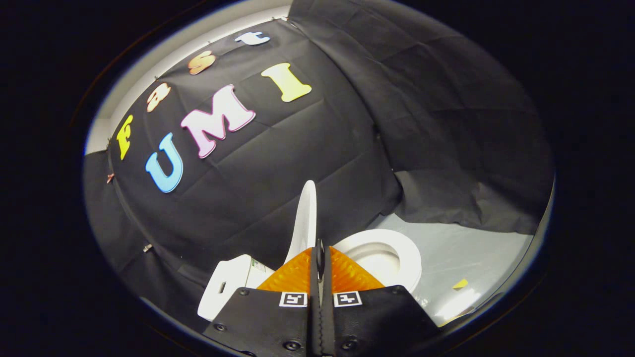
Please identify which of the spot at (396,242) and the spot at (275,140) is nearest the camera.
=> spot at (396,242)
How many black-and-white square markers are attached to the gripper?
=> Two
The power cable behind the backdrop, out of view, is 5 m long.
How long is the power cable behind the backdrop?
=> The power cable behind the backdrop is 5 m long.
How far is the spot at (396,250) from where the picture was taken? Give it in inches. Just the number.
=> 14.7
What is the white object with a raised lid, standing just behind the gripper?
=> A toy-like toilet
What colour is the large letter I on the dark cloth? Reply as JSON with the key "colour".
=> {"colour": "yellow"}
